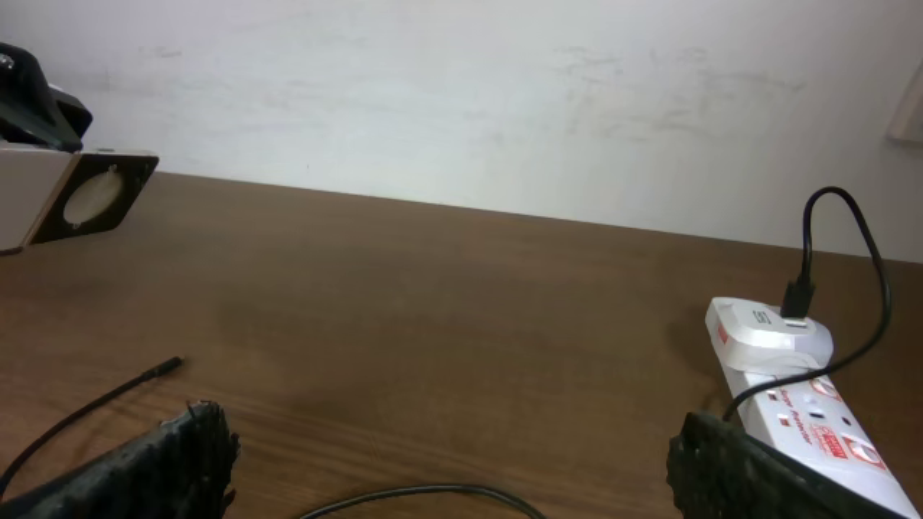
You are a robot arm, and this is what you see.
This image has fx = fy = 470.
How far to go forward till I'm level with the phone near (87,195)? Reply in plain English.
214 mm along the approach axis.
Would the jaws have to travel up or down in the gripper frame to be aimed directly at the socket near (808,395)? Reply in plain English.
It's down in the gripper's frame.
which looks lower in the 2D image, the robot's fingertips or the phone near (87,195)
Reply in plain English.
The robot's fingertips are lower in the 2D image.
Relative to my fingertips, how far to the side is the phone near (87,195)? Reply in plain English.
Roughly 239 mm to the left.
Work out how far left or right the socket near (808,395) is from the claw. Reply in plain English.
About 234 mm to the right.
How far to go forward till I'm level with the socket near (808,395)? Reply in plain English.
Roughly 174 mm.
